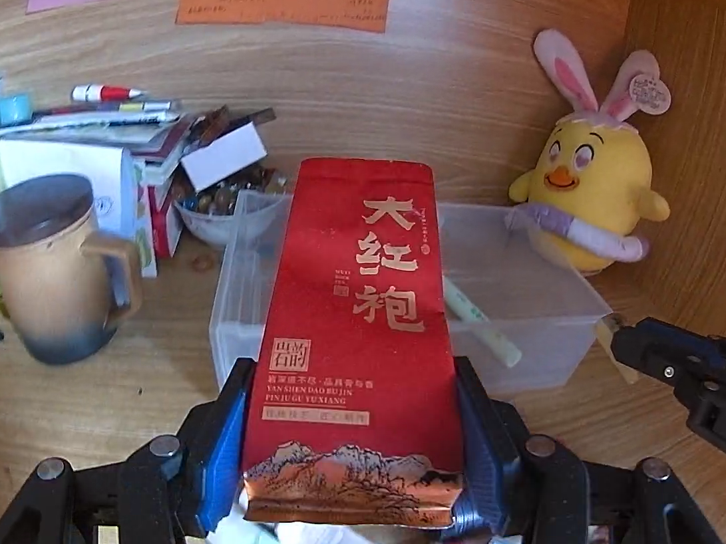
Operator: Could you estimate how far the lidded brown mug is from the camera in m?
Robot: 0.197m
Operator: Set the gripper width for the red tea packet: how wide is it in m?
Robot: 0.052m
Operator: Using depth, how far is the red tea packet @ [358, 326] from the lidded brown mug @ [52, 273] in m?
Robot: 0.201m
